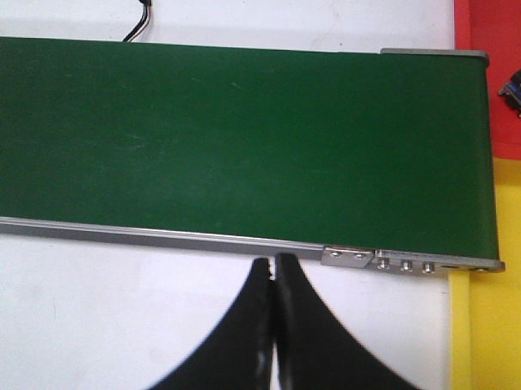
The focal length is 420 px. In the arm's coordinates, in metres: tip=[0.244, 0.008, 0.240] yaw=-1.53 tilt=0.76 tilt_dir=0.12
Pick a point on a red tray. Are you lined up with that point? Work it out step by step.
Red tray: pixel (503, 12)
Spot straight below the gripper: (302, 325)
Error right in the image ≈ 0.204 m
Error up in the image ≈ 0.285 m
Image right, in the arm's axes = (cos(yaw), sin(yaw)) = (cos(-1.53), sin(-1.53)) = (0.041, -0.999)
Image up, in the arm's axes = (-sin(yaw), cos(yaw)) = (0.999, 0.041)
Move = error right × image right + error up × image up = 0.204 × (0.041, -0.999) + 0.285 × (0.999, 0.041) = (0.293, -0.192) m
Target = tip + move = (0.244, 0.008) + (0.293, -0.192) = (0.537, -0.184) m
Length of the move = √(0.293² + (-0.192)²) = 0.350 m
Lined up (within 0.02 m)? 0.350 ≥ 0.02, so no
